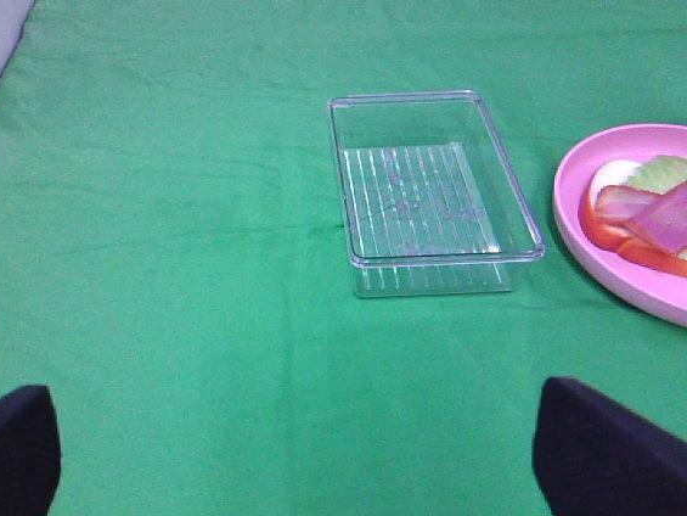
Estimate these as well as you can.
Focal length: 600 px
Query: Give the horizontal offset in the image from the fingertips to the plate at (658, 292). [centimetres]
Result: Probably 26.7 centimetres to the right.
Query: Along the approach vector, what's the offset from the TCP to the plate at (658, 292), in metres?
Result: 0.297 metres more.
